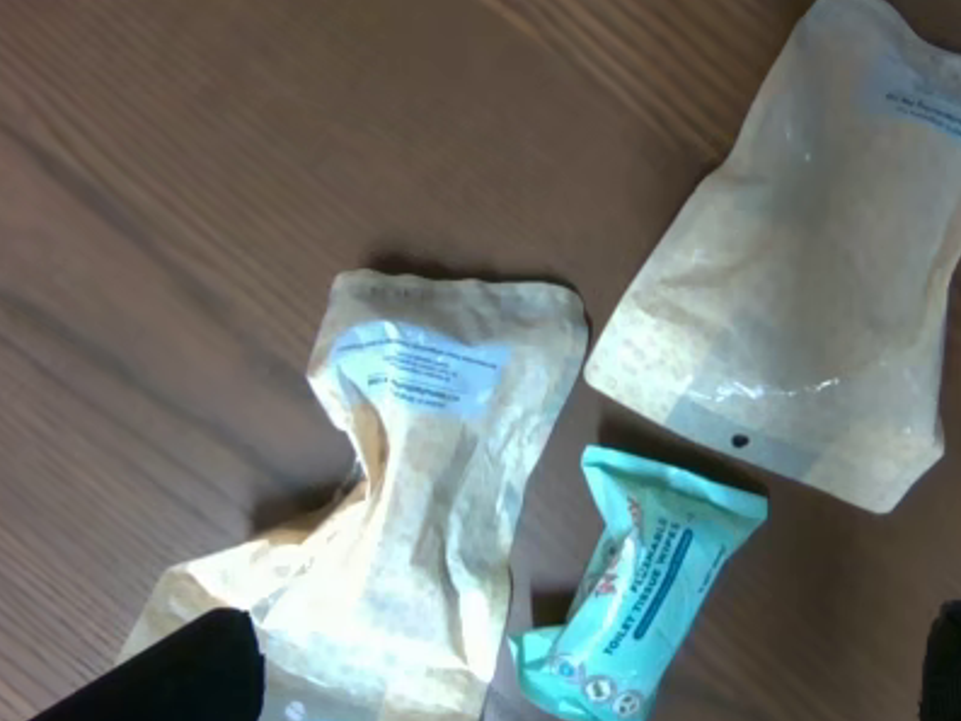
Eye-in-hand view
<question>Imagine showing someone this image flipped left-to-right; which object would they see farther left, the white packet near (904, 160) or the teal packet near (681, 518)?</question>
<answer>The white packet.</answer>
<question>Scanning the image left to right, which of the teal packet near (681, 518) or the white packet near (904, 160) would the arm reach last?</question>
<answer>The white packet.</answer>
